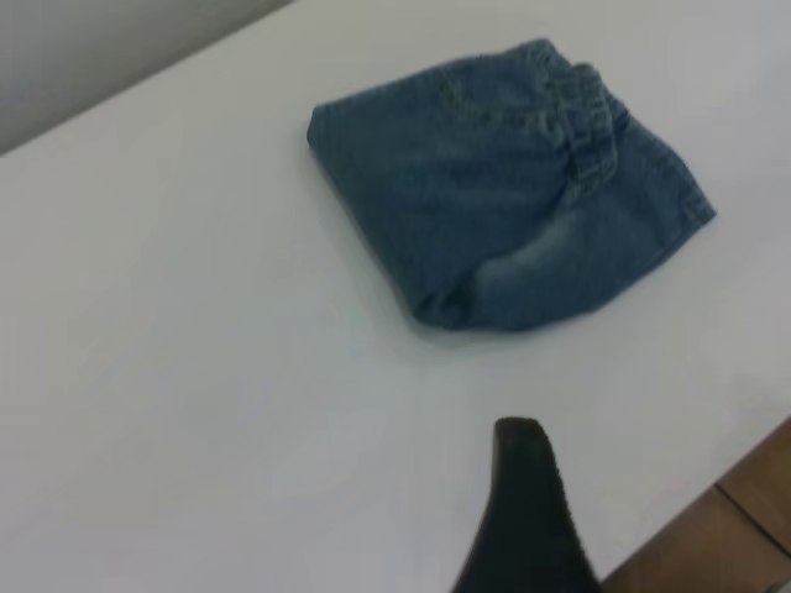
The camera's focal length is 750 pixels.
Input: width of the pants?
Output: 9.7in
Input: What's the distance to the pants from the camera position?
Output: 23.8in
